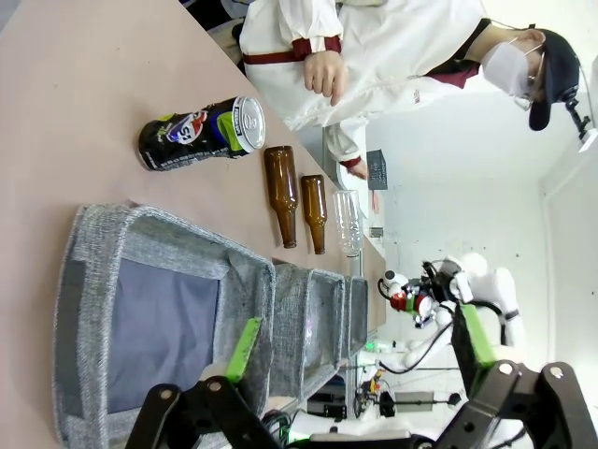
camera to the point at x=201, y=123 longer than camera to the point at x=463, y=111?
no

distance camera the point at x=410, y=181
3.49 meters

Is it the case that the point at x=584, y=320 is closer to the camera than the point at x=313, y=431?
no

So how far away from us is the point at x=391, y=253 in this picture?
3.49 meters

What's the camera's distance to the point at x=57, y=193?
0.24 meters

